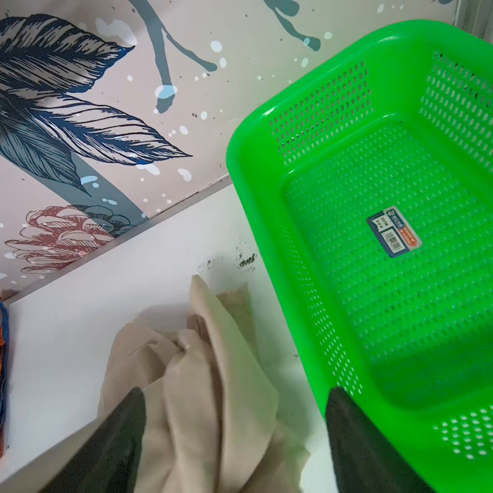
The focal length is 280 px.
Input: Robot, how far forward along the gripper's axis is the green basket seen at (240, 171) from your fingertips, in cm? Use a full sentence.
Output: Looking down the gripper's axis, the fingertips are behind the green basket seen at (240, 171) by 26.5 cm.
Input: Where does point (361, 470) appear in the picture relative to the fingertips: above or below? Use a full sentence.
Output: In the picture, point (361, 470) is below the fingertips.
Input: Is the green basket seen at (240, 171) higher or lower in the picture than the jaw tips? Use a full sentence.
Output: In the picture, the green basket seen at (240, 171) appears higher than the jaw tips.
